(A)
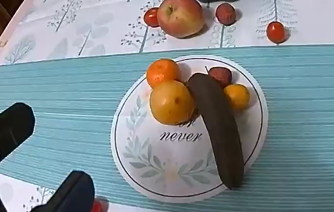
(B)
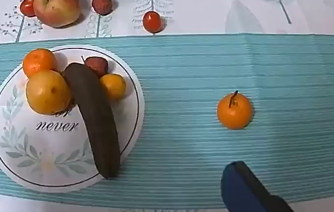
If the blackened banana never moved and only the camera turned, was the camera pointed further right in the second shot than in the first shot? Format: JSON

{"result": "yes"}

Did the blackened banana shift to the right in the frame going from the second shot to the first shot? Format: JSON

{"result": "yes"}

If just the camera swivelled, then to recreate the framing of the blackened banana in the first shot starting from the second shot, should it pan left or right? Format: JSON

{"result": "left"}

